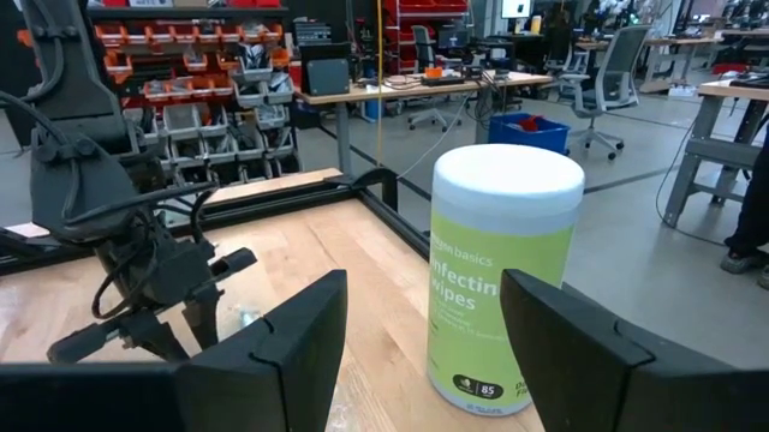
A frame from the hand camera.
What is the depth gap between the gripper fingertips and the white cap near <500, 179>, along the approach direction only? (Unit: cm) 15.3 cm
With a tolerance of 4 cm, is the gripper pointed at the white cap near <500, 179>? No
